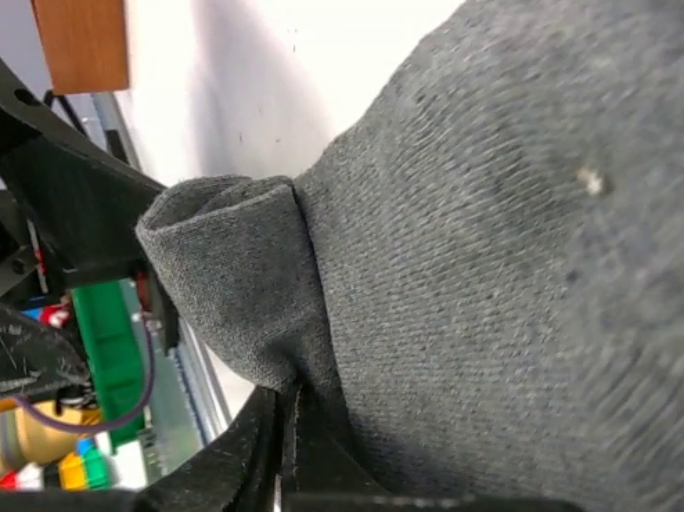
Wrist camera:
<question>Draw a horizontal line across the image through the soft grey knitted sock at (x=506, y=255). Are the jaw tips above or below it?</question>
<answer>Below</answer>
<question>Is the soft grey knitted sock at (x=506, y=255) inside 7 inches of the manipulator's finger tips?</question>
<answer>Yes</answer>
